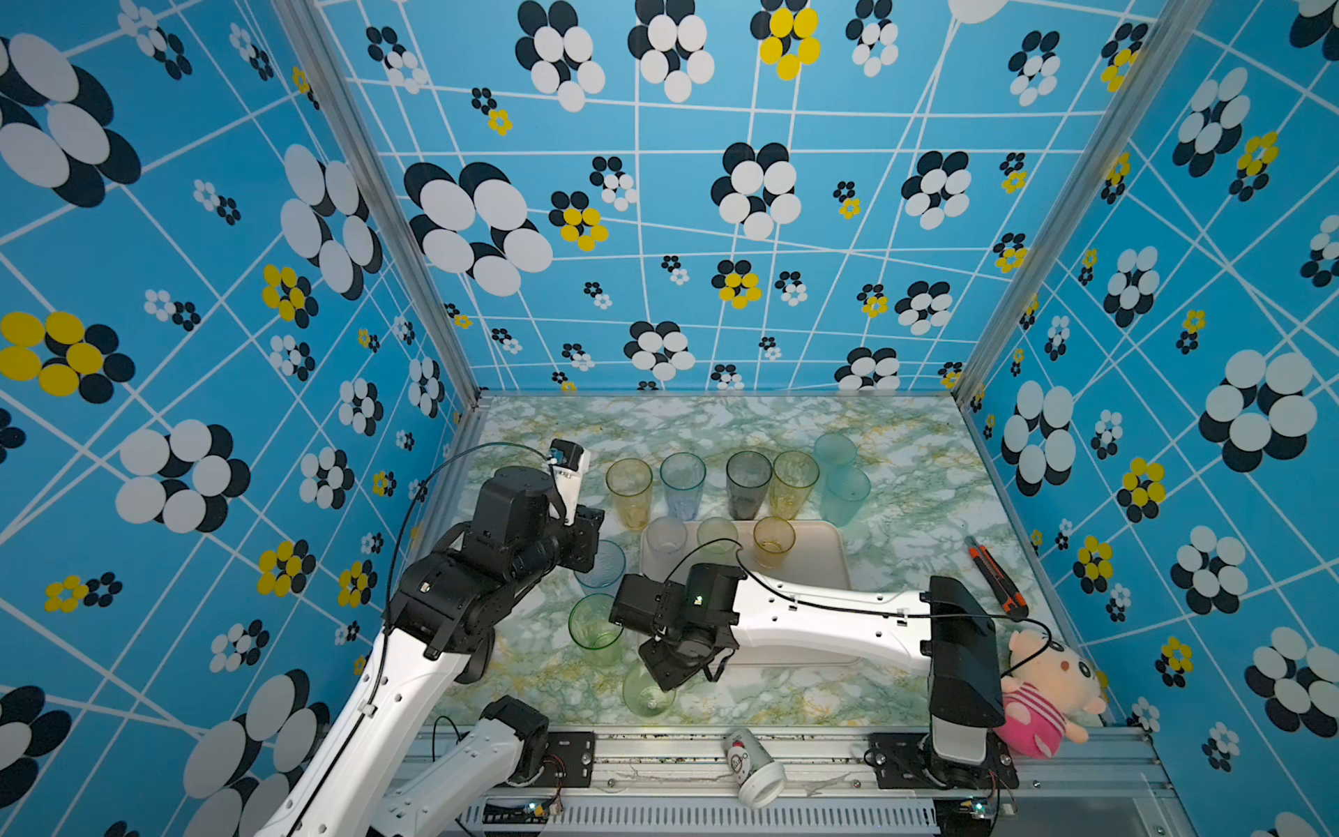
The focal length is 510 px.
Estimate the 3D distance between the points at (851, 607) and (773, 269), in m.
0.745
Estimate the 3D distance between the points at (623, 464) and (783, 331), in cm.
48.6
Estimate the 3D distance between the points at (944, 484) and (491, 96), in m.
1.079
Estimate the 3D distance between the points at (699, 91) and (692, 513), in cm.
70.4
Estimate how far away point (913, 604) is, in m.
0.462
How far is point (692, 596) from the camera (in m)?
0.529
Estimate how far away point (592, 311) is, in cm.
110.3
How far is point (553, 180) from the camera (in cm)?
88.8
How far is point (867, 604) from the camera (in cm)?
47.2
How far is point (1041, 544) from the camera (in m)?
1.004
